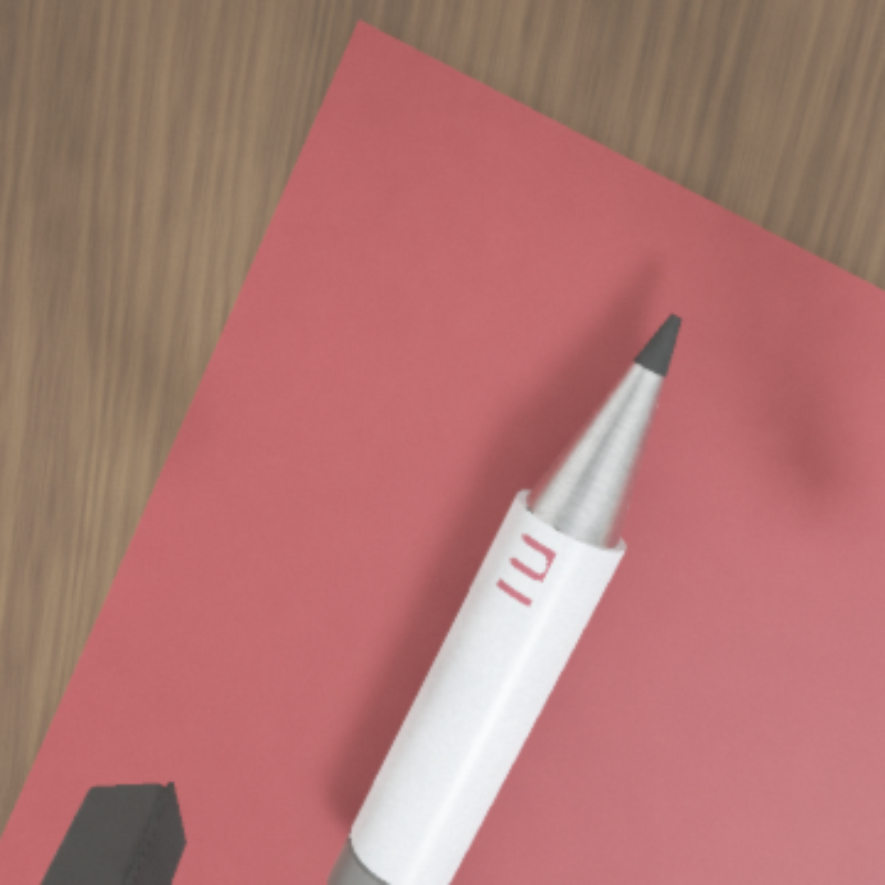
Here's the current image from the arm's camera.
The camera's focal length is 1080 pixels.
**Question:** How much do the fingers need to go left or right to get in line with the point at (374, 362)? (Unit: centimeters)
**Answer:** Probably 2.4 centimeters left.

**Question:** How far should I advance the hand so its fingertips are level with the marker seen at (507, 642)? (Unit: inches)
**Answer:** Roughly 1.1 inches.

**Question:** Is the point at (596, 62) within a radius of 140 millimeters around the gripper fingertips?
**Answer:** Yes.

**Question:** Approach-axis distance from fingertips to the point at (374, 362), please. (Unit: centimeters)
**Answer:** Looks like 5.6 centimeters.

